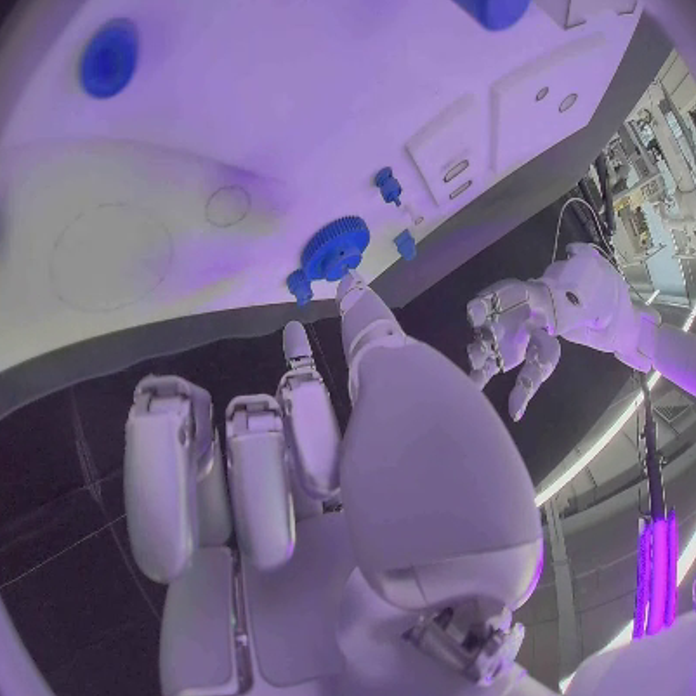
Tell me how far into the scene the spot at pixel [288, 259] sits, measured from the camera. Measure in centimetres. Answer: The depth is 17.7 cm.
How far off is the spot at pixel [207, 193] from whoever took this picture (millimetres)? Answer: Somewhere near 87 mm.
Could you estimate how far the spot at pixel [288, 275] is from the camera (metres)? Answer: 0.199 m, roughly.
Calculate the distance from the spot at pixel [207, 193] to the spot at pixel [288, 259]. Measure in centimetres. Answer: 9.2 cm
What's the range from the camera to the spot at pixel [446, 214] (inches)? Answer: The camera is 9.9 in from the spot at pixel [446, 214].
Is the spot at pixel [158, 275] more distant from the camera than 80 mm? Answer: Yes
